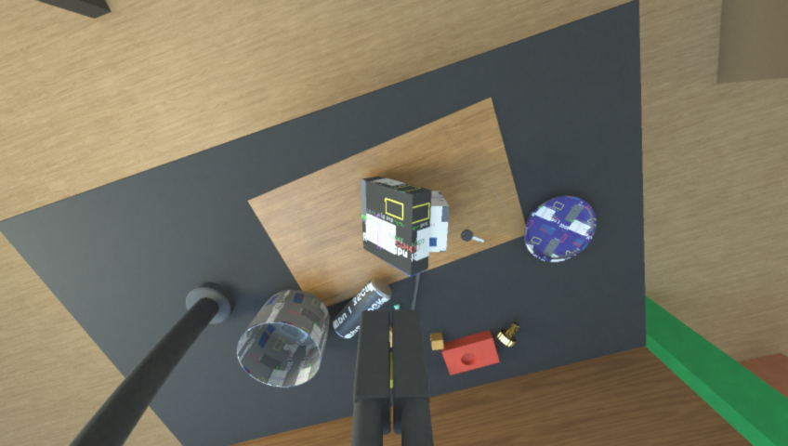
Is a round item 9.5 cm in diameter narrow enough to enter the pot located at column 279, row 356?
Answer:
Yes
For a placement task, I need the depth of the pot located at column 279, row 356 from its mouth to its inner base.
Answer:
10.2 cm
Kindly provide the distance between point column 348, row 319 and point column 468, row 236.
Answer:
28.6 cm
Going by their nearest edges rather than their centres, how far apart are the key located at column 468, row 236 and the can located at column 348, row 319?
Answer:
17.4 cm
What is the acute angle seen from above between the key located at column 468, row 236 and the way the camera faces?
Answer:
68°
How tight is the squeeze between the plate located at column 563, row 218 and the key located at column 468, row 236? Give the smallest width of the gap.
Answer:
7.5 cm
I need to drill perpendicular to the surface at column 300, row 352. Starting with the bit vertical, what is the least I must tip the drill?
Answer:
86°
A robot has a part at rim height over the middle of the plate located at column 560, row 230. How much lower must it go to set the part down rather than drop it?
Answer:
1.1 cm
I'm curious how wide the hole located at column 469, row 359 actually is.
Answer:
3.6 cm
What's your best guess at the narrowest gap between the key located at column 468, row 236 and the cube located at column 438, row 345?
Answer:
22.7 cm
